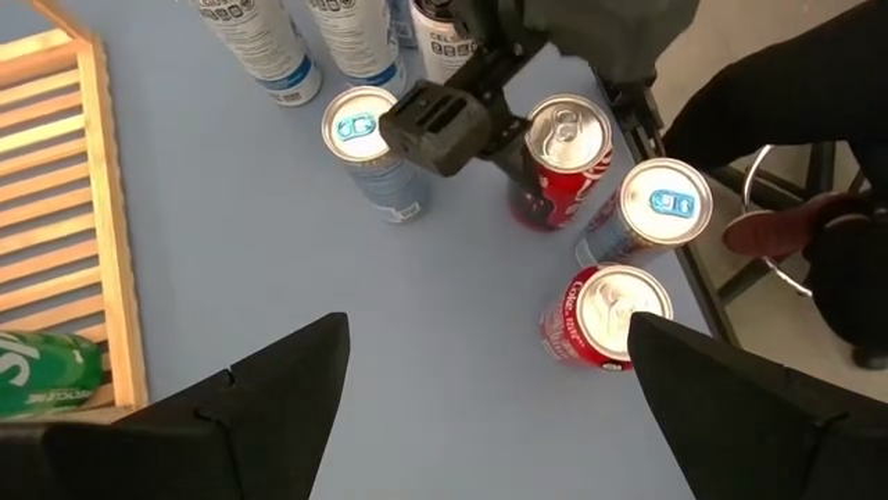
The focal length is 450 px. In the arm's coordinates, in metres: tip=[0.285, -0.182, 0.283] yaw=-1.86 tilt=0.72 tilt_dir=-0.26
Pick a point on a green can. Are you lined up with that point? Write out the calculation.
Green can: at (50, 361)
Where the gripper would land if lowered straight down: (471, 398)
Gap right in the image ≈ -0.311 m
Gap up in the image ≈ 0.021 m
Image right, in the arm's axes = (cos(yaw), sin(yaw)) = (cos(-1.86), sin(-1.86)) = (-0.285, -0.958)
Image up, in the arm's axes = (-sin(yaw), cos(yaw)) = (0.958, -0.285)
Move = gap right × image right + gap up × image up = -0.311 × (-0.285, -0.958) + 0.021 × (0.958, -0.285) = (0.109, 0.292) m
Goal = tip + move = (0.285, -0.182) + (0.109, 0.292) = (0.394, 0.110) m
Distance to move = √(0.109² + 0.292²) = 0.312 m
Lined up (within 0.02 m)? 0.312 ≥ 0.02, so no
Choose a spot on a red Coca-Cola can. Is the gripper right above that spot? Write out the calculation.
Red Coca-Cola can: at (569, 138)
Where the gripper would land if lowered straight down: (471, 398)
Gap right in the image ≈ 0.062 m
Gap up in the image ≈ 0.149 m
Image right, in the arm's axes = (cos(yaw), sin(yaw)) = (cos(-1.86), sin(-1.86)) = (-0.285, -0.958)
Image up, in the arm's axes = (-sin(yaw), cos(yaw)) = (0.958, -0.285)
Move = gap right × image right + gap up × image up = 0.062 × (-0.285, -0.958) + 0.149 × (0.958, -0.285) = (0.125, -0.102) m
Goal = tip + move = (0.285, -0.182) + (0.125, -0.102) = (0.410, -0.284) m
Distance to move = √(0.125² + (-0.102)²) = 0.161 m
Lined up (within 0.02 m)? 0.161 ≥ 0.02, so no
